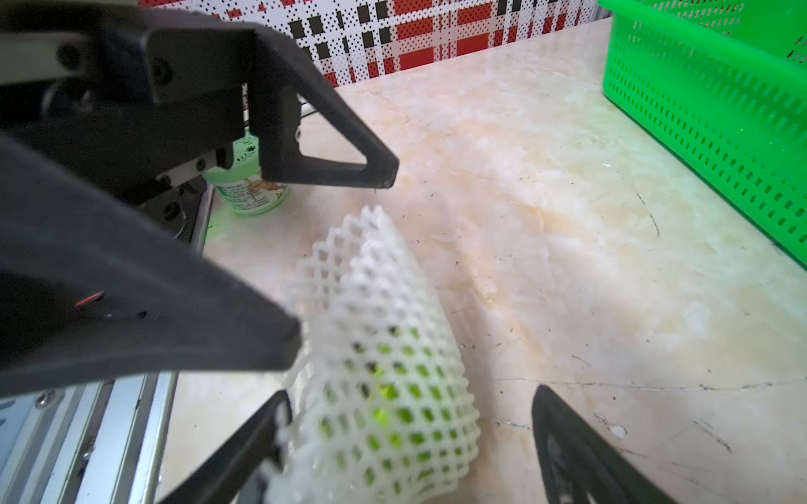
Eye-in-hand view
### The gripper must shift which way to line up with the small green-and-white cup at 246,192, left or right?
left

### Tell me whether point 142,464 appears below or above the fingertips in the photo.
below

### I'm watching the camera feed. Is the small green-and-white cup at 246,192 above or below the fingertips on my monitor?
above

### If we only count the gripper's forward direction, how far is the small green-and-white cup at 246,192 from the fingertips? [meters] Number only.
0.19

